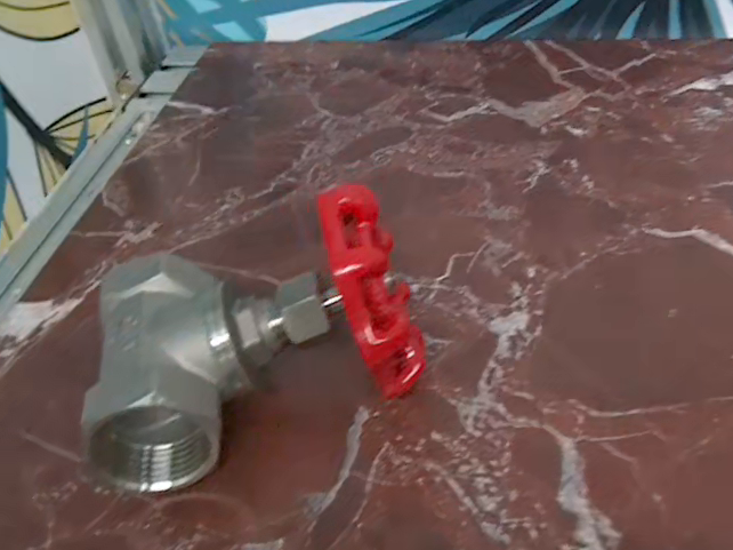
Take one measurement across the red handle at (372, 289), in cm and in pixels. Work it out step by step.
Real size ≈ 6.2 cm
Endpoints: (339, 186), (406, 393)
Apparent size = √((406 - 339)² + (393 - 186)²) = 218 px
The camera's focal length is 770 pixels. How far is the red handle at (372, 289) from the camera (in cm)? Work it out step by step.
Distance = focal length × real size / apparent size = 770 × 6.2 / 218 = 21.9 cm
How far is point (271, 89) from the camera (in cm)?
40.1
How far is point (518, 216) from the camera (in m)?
0.307
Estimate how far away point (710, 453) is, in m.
0.223
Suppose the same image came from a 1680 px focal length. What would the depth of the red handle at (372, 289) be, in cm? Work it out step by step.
Distance = focal length × real size / apparent size = 1680 × 6.2 / 218 = 47.8 cm
